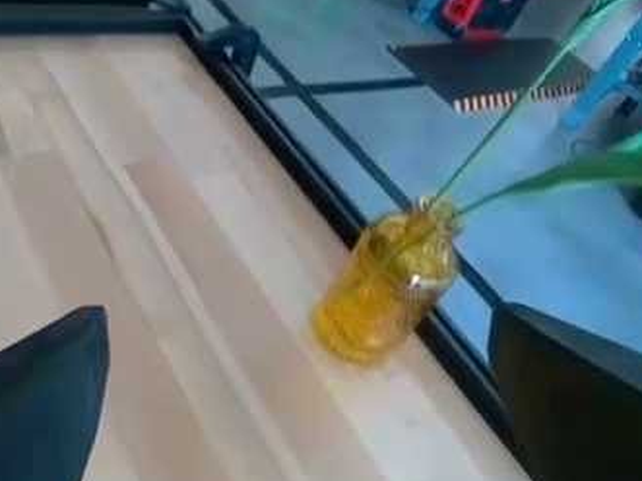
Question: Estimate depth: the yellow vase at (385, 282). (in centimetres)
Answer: About 40.6 centimetres from the camera.

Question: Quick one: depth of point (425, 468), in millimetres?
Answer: 411 millimetres from the camera.

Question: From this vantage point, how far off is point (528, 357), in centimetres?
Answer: Approximately 10.0 centimetres.

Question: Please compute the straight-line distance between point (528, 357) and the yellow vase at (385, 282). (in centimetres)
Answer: ~30.7 centimetres

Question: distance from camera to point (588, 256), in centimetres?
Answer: Somewhere near 235.4 centimetres.

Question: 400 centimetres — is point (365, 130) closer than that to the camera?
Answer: Yes

